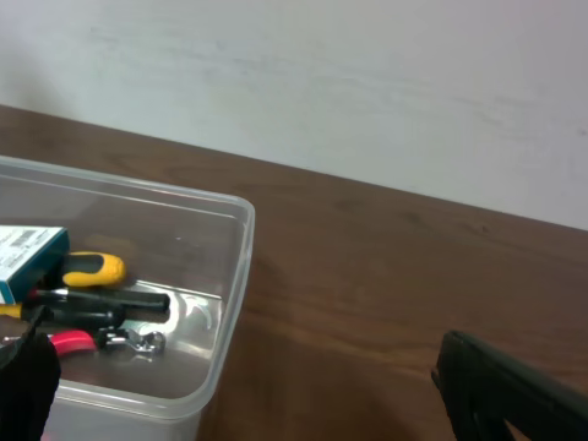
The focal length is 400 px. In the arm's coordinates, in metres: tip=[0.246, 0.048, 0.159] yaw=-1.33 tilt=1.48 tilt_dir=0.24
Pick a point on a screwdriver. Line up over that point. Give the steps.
Screwdriver: at (91, 268)
Where the gripper would land: below the image
Gap right in the image ≈ -0.115 m
Gap up in the image ≈ 0.195 m
Image right, in the arm's axes = (cos(yaw), sin(yaw)) = (cos(-1.33), sin(-1.33)) = (0.238, -0.971)
Image up, in the arm's axes = (-sin(yaw), cos(yaw)) = (0.971, 0.238)
Move = gap right × image right + gap up × image up = -0.115 × (0.238, -0.971) + 0.195 × (0.971, 0.238) = (0.162, 0.158) m
New position = tip + move = (0.246, 0.048) + (0.162, 0.158) = (0.408, 0.206) m
Length of the move = √(0.162² + 0.158²) = 0.226 m
Lined up before moving (within 0.02 m)? 0.226 ≥ 0.02, so no
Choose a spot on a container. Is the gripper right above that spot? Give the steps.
Container: at (175, 228)
Where the gripper would land: below the image
Gap right in the image ≈ -0.049 m
Gap up in the image ≈ 0.215 m
Image right, in the arm's axes = (cos(yaw), sin(yaw)) = (cos(-1.33), sin(-1.33)) = (0.238, -0.971)
Image up, in the arm's axes = (-sin(yaw), cos(yaw)) = (0.971, 0.238)
Move = gap right × image right + gap up × image up = -0.049 × (0.238, -0.971) + 0.215 × (0.971, 0.238) = (0.197, 0.099) m
New position = tip + move = (0.246, 0.048) + (0.197, 0.099) = (0.443, 0.147) m
Length of the move = √(0.197² + 0.099²) = 0.220 m
Lined up (within 0.02 m)? 0.220 ≥ 0.02, so no
